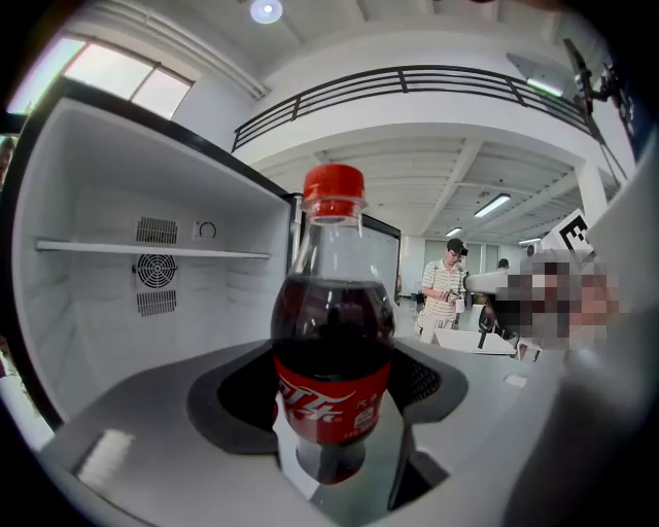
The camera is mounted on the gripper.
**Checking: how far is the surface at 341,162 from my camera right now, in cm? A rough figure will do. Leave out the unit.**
214

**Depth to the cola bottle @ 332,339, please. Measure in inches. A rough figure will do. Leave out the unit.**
3

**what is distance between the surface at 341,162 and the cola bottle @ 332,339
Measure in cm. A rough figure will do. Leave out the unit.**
262

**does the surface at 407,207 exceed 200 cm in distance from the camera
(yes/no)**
yes

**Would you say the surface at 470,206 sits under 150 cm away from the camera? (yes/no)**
no

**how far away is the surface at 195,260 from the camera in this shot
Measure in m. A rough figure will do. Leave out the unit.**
0.30

